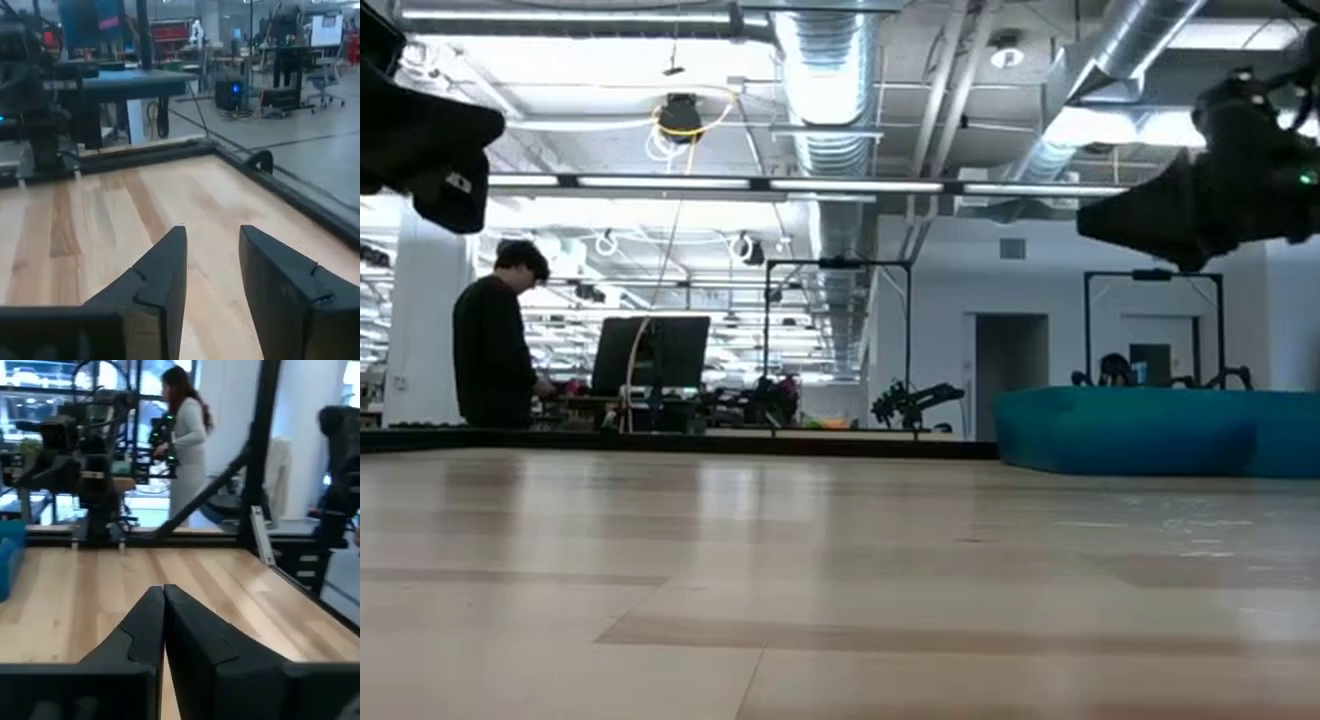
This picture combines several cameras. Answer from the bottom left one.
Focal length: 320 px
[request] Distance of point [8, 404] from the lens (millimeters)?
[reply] approx. 3330 millimeters
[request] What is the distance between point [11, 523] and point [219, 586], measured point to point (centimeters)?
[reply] approx. 43.8 centimeters
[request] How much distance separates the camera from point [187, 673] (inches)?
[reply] approx. 3.0 inches
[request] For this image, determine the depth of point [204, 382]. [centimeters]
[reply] approx. 352.3 centimeters
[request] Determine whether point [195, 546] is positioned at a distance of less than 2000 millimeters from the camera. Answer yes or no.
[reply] yes
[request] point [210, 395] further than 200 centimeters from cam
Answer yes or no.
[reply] yes
